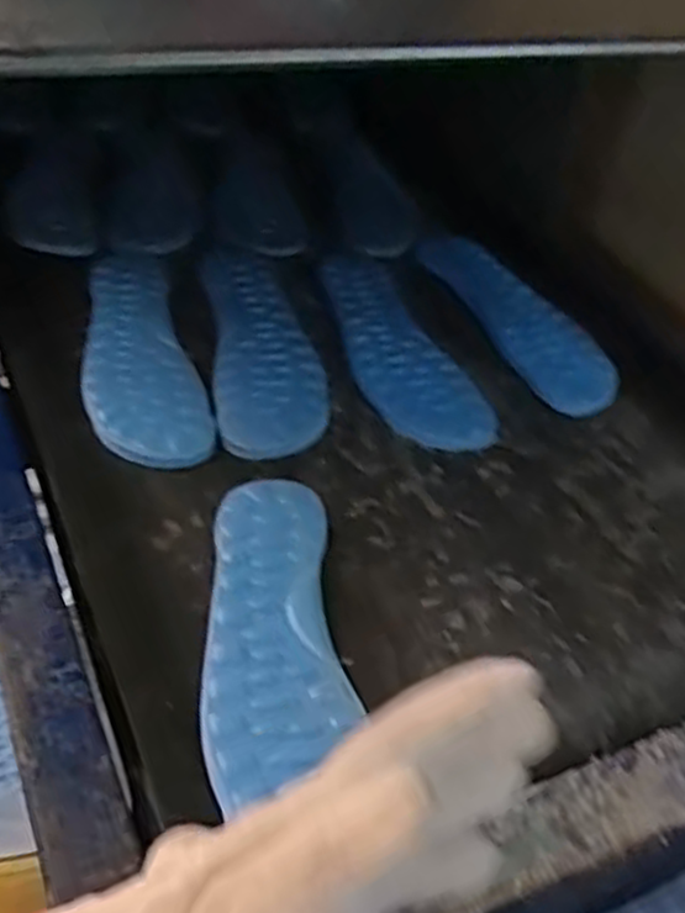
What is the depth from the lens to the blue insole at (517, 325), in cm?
79.8
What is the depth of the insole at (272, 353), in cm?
72.2
